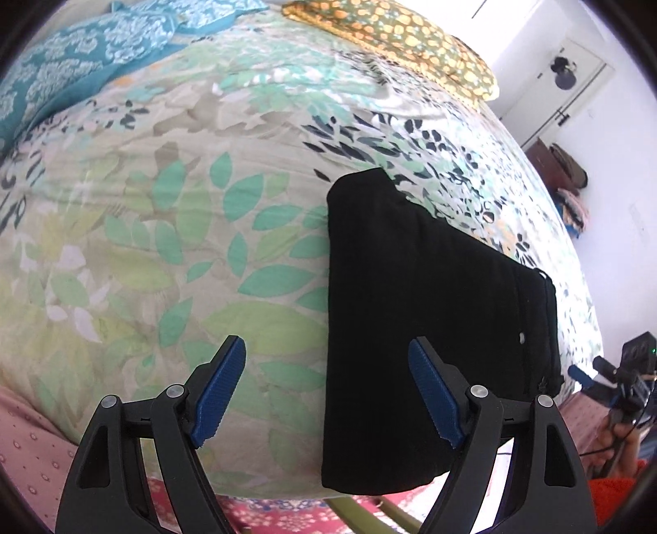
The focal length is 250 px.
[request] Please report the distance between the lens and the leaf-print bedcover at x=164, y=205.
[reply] 18.7 centimetres
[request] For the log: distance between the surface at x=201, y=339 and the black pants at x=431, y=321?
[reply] 17.7 centimetres
